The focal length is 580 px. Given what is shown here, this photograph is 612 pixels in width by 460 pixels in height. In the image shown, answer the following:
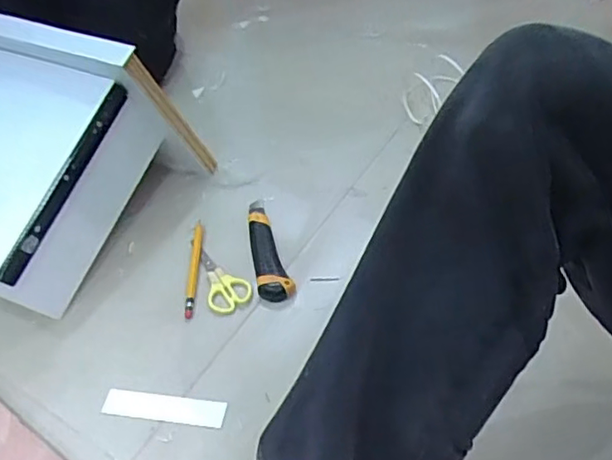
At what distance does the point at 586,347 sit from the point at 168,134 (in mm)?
534

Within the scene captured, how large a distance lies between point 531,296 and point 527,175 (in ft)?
0.235

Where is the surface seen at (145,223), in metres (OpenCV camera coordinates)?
(-0.209, -0.008, 0.750)

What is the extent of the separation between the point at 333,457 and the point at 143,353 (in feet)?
1.124

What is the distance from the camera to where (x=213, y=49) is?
43.76 inches

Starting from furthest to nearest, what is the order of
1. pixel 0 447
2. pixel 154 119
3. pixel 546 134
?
pixel 154 119, pixel 0 447, pixel 546 134

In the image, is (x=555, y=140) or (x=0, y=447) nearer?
(x=555, y=140)

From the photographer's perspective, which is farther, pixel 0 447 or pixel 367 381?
pixel 0 447

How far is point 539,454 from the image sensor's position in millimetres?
535

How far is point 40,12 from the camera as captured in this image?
3.676 ft

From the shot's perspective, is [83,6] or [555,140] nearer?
[555,140]

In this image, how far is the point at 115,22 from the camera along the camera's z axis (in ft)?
3.631

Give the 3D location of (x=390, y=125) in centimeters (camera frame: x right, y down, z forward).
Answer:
(20.1, -24.8, 137.6)

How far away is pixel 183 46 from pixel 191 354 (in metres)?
0.679

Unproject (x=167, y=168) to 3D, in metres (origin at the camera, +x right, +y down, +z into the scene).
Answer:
(-0.189, -0.085, 0.790)

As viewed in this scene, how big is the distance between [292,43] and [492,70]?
0.836 metres

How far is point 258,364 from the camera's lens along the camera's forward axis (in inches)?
23.93

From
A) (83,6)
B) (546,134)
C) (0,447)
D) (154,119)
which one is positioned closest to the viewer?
(546,134)

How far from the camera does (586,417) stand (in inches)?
21.58

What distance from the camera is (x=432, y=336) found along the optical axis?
34.5cm

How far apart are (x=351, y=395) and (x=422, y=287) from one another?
3.11 inches

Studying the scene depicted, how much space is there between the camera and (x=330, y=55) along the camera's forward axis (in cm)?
113.3

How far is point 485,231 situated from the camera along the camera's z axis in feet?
1.112
